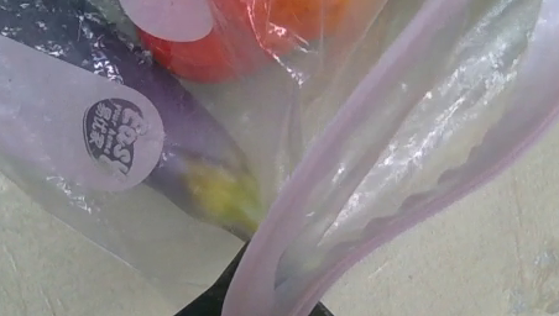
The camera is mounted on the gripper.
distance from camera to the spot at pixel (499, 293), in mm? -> It's 236 mm away.
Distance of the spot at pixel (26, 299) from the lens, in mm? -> About 200 mm.
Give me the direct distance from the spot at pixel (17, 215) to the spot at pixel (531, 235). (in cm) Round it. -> I get 21 cm.
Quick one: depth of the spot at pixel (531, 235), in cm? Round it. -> It's roughly 24 cm from the lens.
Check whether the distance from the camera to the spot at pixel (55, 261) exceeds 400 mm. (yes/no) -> no
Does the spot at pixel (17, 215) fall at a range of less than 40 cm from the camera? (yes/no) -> yes
